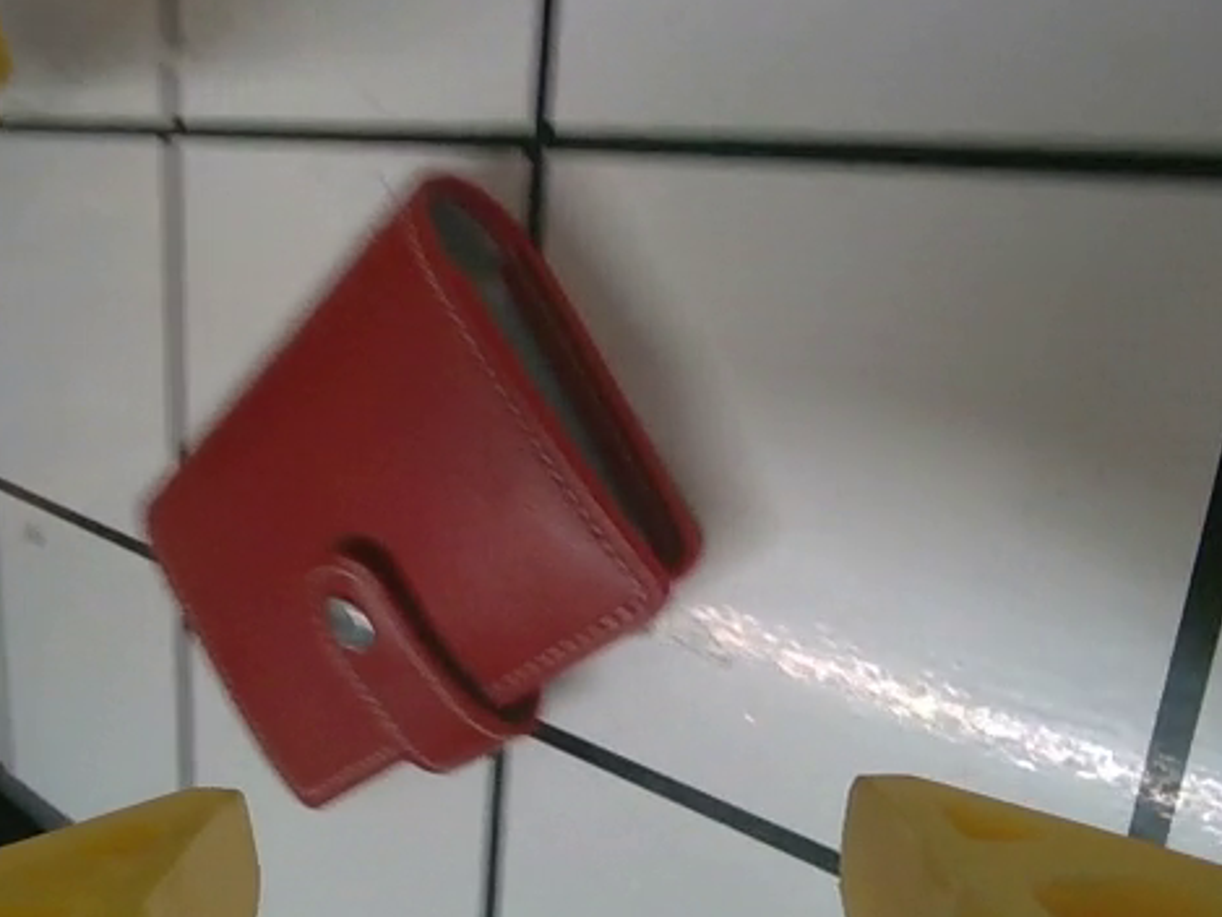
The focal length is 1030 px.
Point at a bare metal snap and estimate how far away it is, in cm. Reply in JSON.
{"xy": [353, 629], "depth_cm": 17.0}
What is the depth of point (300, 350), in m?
0.172
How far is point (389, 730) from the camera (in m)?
0.176
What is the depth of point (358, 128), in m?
0.186
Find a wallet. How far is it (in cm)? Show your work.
Pixel: (428, 514)
Endpoints: (297, 326), (533, 726)
Size in the image = sqrt((533 - 297)**2 + (726 - 326)**2) = 464 px
True size ~ 7.7 cm
Distance = focal length * true size / size in the image = 1030 * 7.7 / 464 = 17.1 cm
